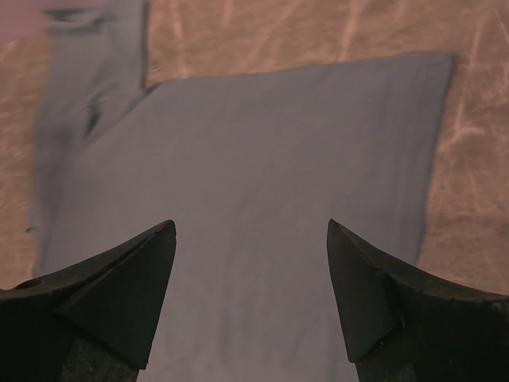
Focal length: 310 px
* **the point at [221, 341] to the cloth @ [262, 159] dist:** 226 mm
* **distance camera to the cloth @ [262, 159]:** 350 mm
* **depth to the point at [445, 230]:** 280 mm
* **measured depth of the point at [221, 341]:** 378 mm
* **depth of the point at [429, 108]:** 283 mm
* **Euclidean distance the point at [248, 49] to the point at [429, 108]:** 200 mm
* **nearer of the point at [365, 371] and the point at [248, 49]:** The point at [365, 371]
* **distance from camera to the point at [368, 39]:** 301 mm
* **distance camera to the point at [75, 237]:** 479 mm
